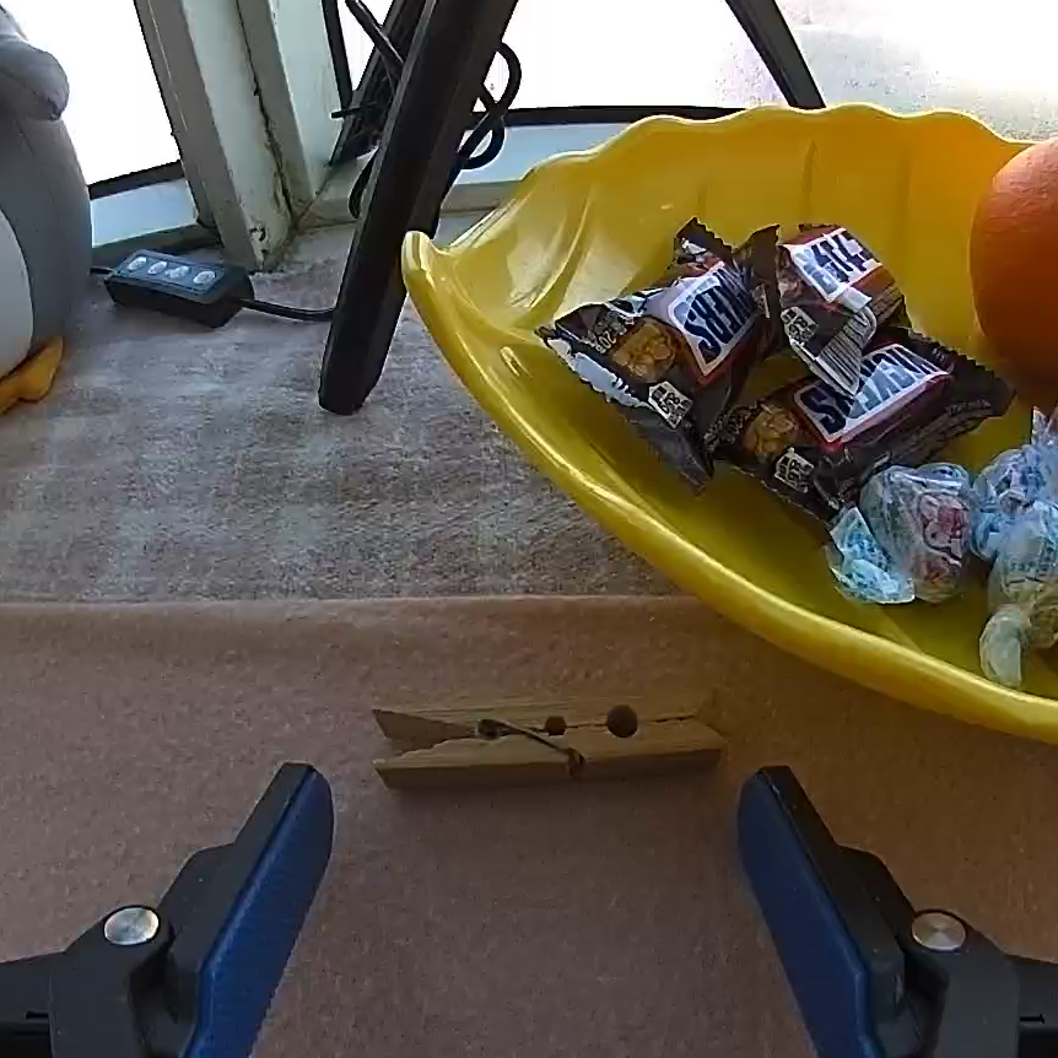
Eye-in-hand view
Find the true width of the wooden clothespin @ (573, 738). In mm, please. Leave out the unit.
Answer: 14
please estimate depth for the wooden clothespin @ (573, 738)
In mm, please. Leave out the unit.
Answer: 124
